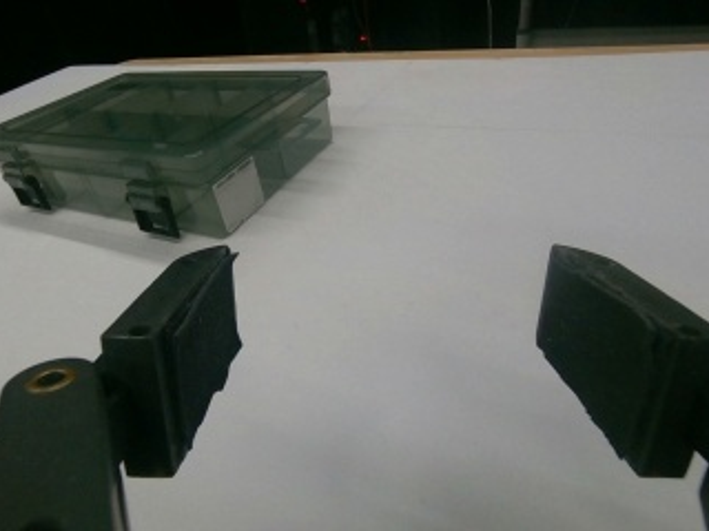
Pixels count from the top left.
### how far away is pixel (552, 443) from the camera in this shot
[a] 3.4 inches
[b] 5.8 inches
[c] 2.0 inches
b

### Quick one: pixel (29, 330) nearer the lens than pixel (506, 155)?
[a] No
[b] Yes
b

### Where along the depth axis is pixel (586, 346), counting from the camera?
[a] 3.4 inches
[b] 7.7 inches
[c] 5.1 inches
a

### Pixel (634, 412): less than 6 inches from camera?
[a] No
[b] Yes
b

